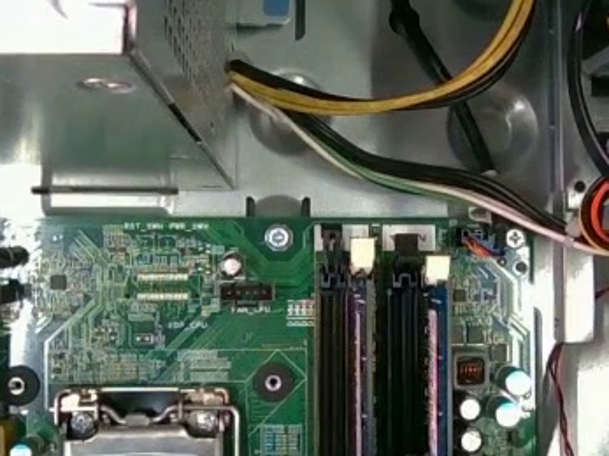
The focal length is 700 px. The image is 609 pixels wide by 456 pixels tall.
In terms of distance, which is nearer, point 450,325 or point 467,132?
point 450,325

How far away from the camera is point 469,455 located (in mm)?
201

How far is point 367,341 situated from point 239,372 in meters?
0.040

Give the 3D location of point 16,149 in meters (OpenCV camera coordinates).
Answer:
(-0.057, -0.015, 0.139)

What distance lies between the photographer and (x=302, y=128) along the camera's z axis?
0.201 m

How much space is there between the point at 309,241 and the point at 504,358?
0.069m

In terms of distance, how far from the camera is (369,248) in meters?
0.197

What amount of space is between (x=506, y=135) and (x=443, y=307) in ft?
0.223

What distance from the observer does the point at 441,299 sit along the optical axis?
0.191 m

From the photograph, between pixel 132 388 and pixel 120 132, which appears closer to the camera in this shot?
pixel 120 132

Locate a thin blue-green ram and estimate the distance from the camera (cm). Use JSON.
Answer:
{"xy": [436, 363], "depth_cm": 19.3}

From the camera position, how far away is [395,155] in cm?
22.3

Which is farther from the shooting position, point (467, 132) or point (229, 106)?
point (467, 132)

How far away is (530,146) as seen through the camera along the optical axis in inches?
8.84

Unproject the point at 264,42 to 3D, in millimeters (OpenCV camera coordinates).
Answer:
(-13, -59, 224)

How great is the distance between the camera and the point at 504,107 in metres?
0.225

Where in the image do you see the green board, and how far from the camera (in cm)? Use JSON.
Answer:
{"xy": [213, 276], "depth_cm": 21.0}

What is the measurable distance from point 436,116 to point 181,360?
0.363 feet

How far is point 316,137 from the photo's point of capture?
202 mm
